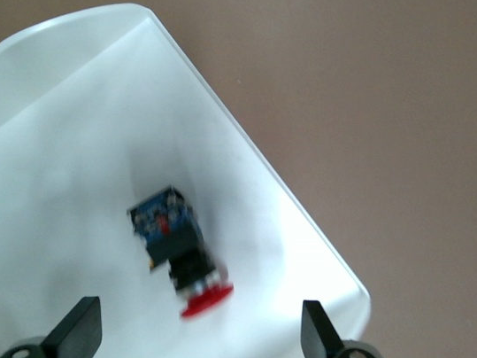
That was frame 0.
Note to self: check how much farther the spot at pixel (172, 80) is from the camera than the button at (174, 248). ~3.6 cm
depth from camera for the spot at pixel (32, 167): ~24.6 cm
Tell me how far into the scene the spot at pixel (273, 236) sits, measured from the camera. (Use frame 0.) ~24.3 cm
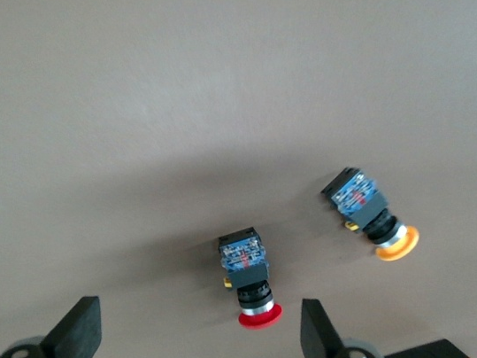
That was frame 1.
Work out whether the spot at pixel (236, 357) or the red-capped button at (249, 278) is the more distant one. the spot at pixel (236, 357)
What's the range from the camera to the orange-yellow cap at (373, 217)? ~28.0 cm
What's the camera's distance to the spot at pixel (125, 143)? ~28.2 cm
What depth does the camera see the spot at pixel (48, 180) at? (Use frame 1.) ~28.0 cm
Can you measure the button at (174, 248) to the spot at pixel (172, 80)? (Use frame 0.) ~12.1 cm
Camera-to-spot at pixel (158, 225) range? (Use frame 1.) ~29.4 cm
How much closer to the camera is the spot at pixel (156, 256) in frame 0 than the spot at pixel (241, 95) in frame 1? 7.4 cm
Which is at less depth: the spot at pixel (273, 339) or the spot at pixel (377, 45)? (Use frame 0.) the spot at pixel (273, 339)
